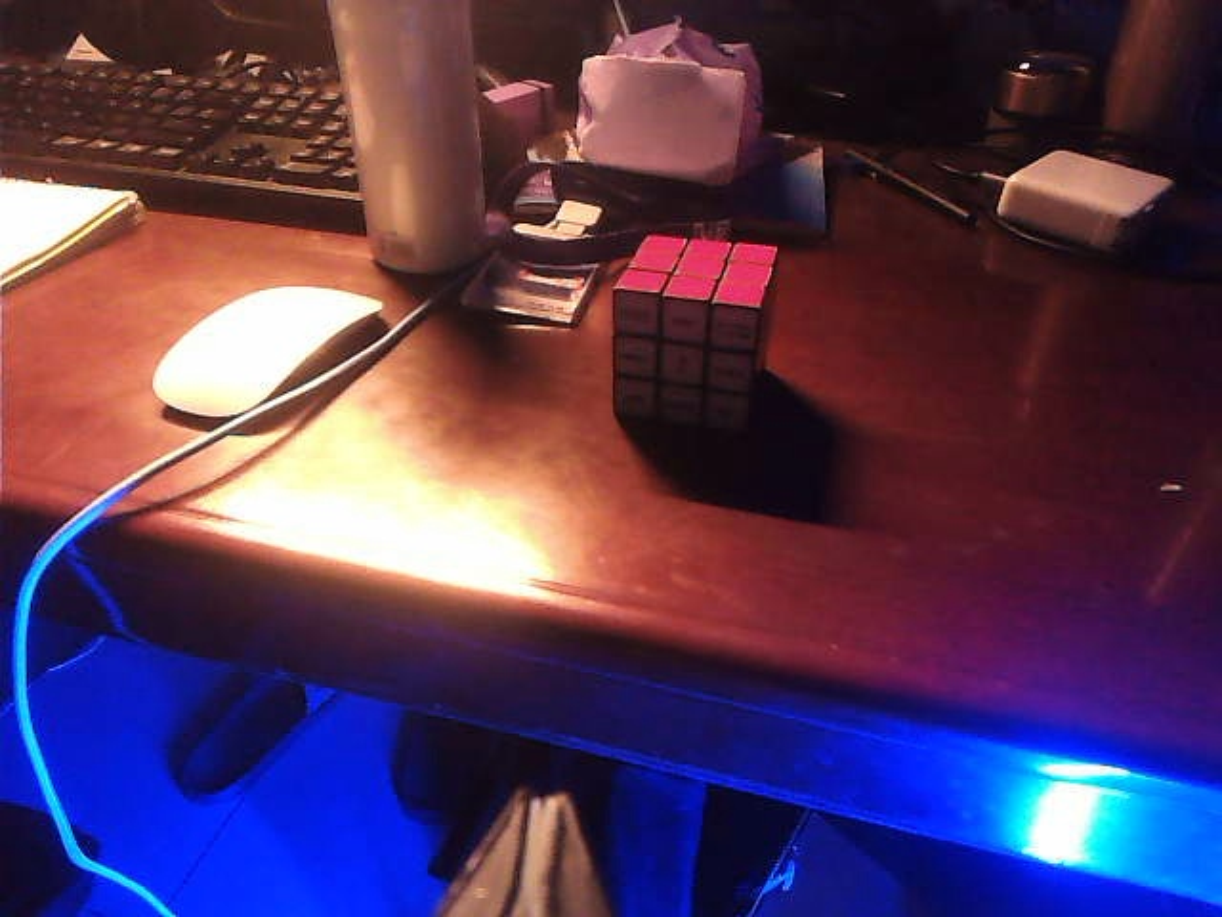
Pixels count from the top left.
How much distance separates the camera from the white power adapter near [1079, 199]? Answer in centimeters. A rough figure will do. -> Looks like 50 cm.
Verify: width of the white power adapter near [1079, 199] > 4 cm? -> yes
